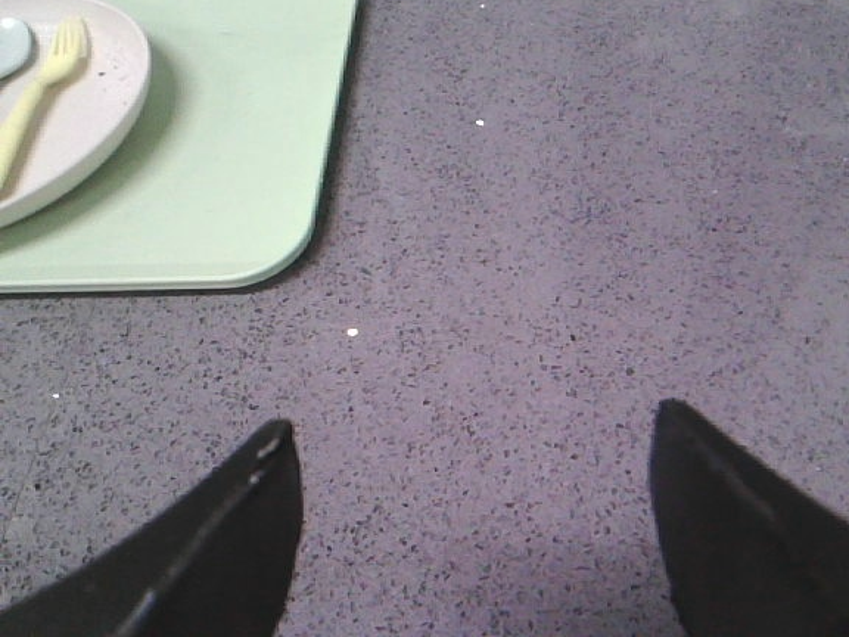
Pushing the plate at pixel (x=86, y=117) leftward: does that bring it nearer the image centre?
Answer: no
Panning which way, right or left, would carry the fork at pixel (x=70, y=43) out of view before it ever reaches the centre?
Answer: right
